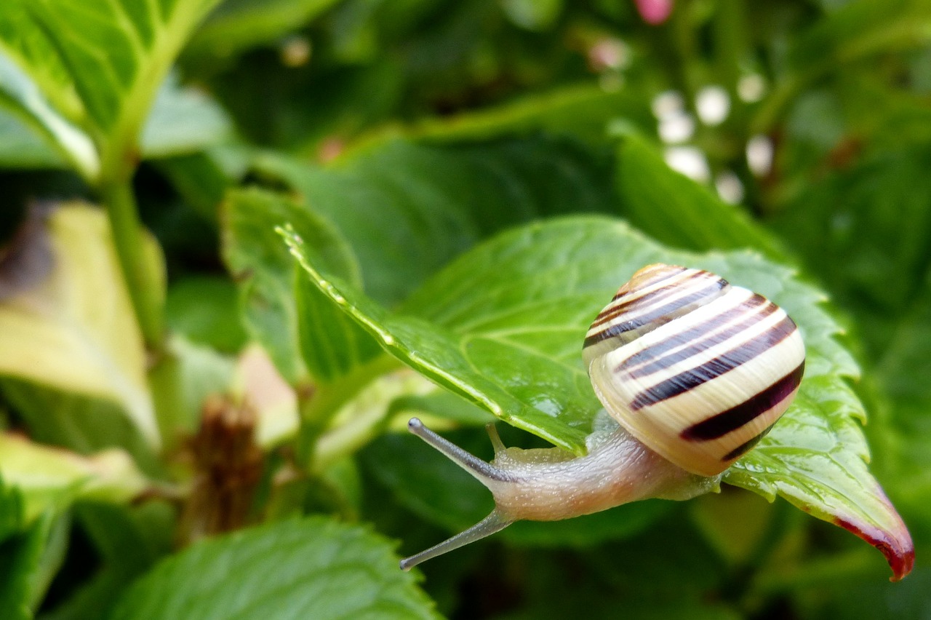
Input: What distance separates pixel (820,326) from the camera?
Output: The depth of pixel (820,326) is 10.0 cm.
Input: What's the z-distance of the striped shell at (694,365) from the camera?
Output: The striped shell at (694,365) appears at a camera distance of 9.8 cm.
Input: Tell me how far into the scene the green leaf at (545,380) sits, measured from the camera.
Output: The photo places the green leaf at (545,380) at a depth of 9.4 cm.
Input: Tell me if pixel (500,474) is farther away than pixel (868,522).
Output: yes
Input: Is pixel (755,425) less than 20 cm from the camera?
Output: yes
